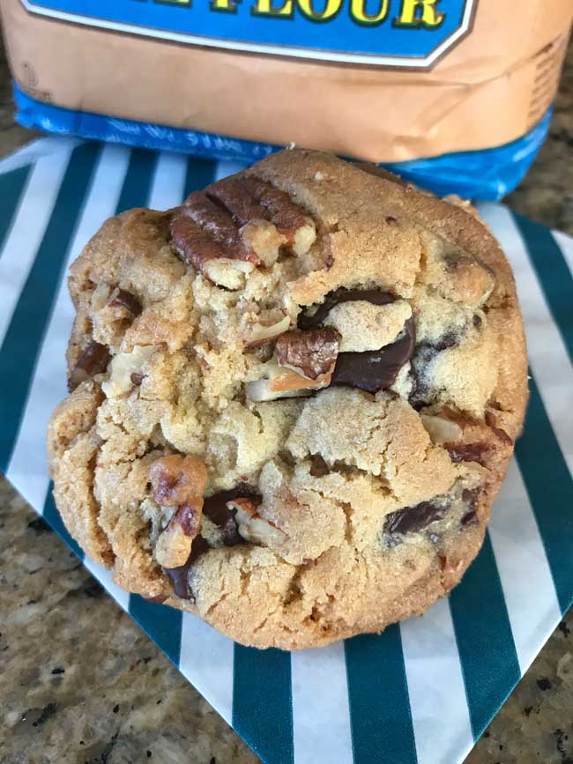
the spot at pixel 24,262 or the chocolate chunk seen at 341,299 in front: The chocolate chunk seen at 341,299.
sensor-to-large round cookie seen at 288,400 distance: 220 millimeters.
camera depth of the pecan half seen at 239,228: 217 millimeters.
the spot at pixel 239,465 range from camera: 217 millimeters.
the spot at pixel 494,564 depth (from camera): 243 millimeters.
depth at the spot at pixel 248,439: 215 millimeters.
the chocolate chunk seen at 341,299 / the large round cookie seen at 288,400 distance: 24 millimeters.
